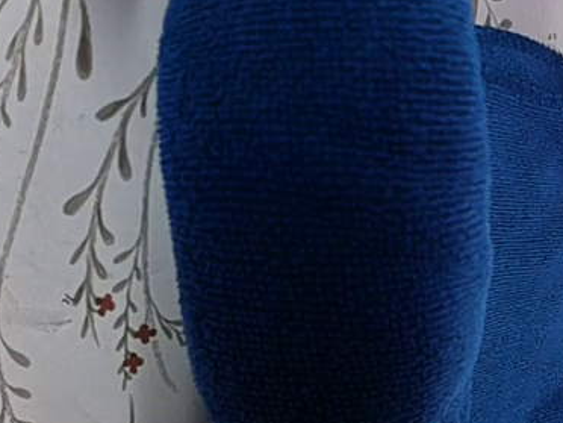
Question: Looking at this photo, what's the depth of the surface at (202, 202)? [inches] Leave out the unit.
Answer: 2.6

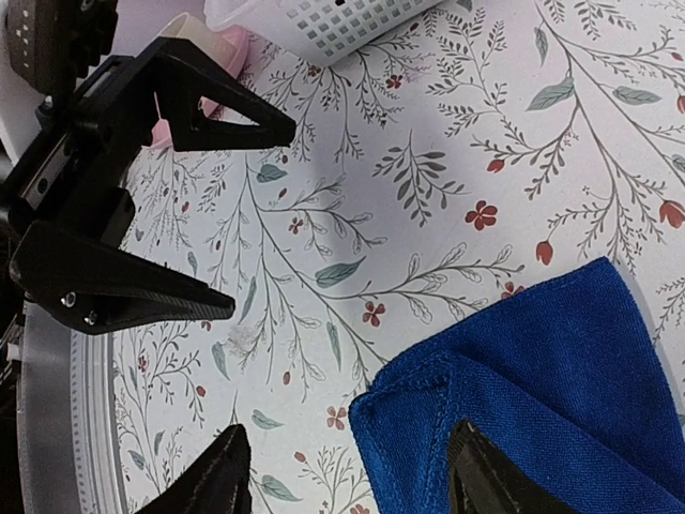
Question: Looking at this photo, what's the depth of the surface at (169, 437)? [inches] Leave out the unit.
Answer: 9.9

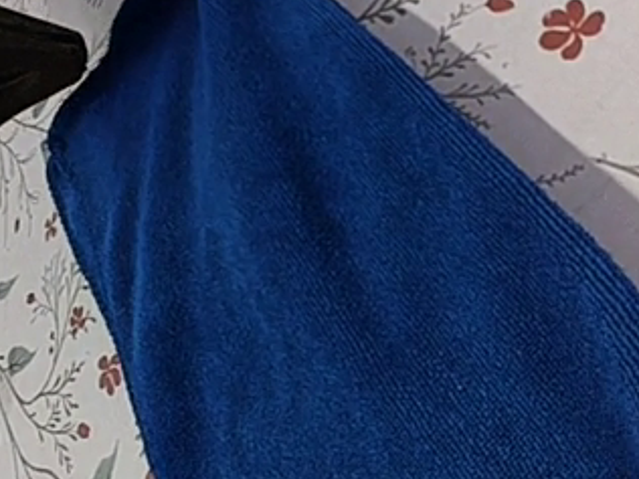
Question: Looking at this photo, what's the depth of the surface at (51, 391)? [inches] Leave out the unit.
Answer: 11.1

